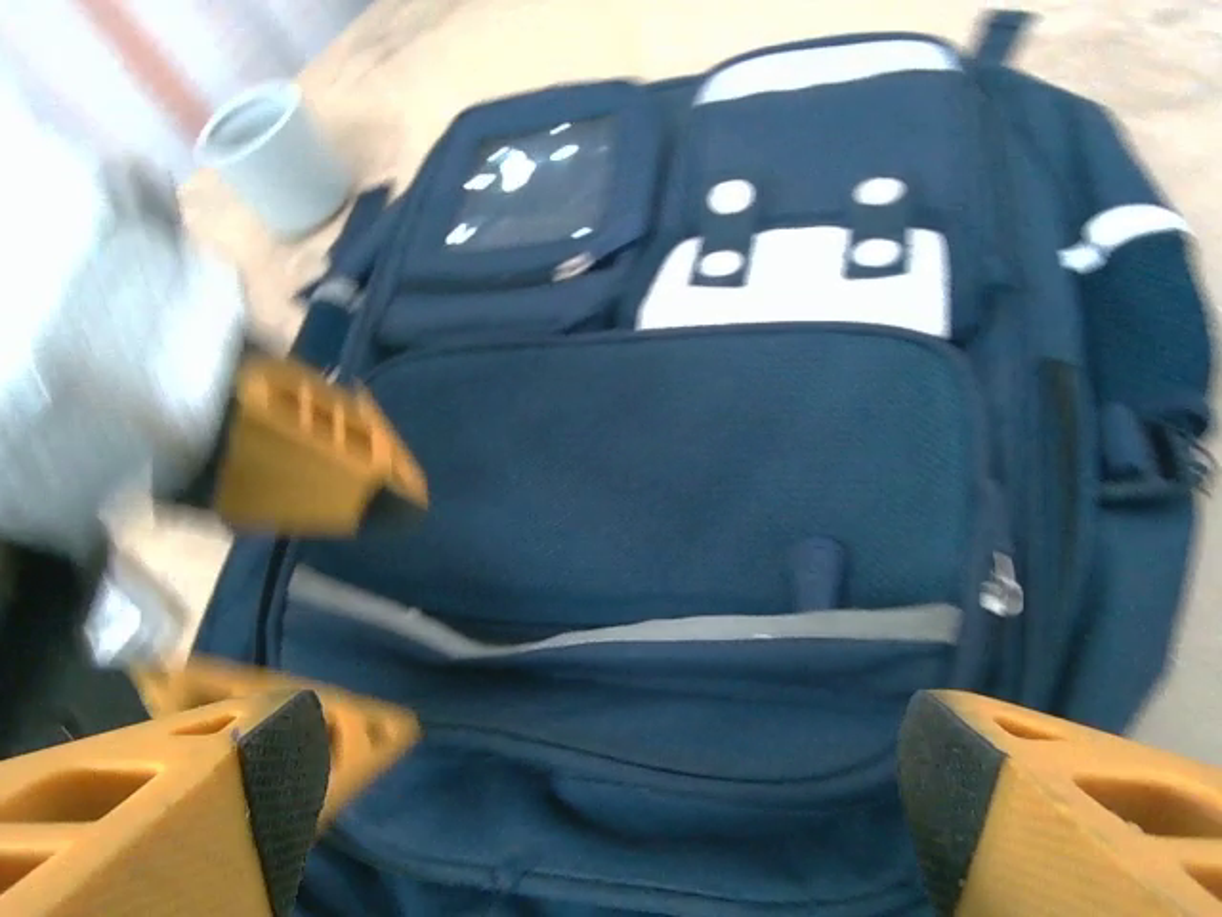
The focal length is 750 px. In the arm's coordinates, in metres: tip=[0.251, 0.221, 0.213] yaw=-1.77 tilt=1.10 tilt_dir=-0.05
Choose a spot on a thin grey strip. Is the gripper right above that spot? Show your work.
Thin grey strip: pixel (913, 621)
Where the gripper would land: (756, 862)
Offset right in the picture ≈ 0.050 m
Offset up in the picture ≈ 0.055 m
Picture right, in the arm's axes = (cos(yaw), sin(yaw)) = (cos(-1.77), sin(-1.77)) = (-0.198, -0.980)
Picture up, in the arm's axes = (-sin(yaw), cos(yaw)) = (0.980, -0.198)
Move = offset right × picture right + offset up × picture up = 0.050 × (-0.198, -0.980) + 0.055 × (0.980, -0.198) = (0.044, -0.060) m
New position = tip + move = (0.251, 0.221) + (0.044, -0.060) = (0.295, 0.161) m
Distance to move = √(0.044² + (-0.060)²) = 0.074 m
Lined up (within 0.02 m)? 0.074 ≥ 0.02, so no
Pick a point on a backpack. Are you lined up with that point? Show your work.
Backpack: pixel (787, 363)
Where the gripper would land: (756, 862)
Offset right in the picture ≈ 0.029 m
Offset up in the picture ≈ 0.148 m
Picture right, in the arm's axes = (cos(yaw), sin(yaw)) = (cos(-1.77), sin(-1.77)) = (-0.198, -0.980)
Picture up, in the arm's axes = (-sin(yaw), cos(yaw)) = (0.980, -0.198)
Move = offset right × picture right + offset up × picture up = 0.029 × (-0.198, -0.980) + 0.148 × (0.980, -0.198) = (0.139, -0.058) m
New position = tip + move = (0.251, 0.221) + (0.139, -0.058) = (0.390, 0.163) m
Distance to move = √(0.139² + (-0.058)²) = 0.151 m
Lined up (within 0.02 m)? 0.151 ≥ 0.02, so no
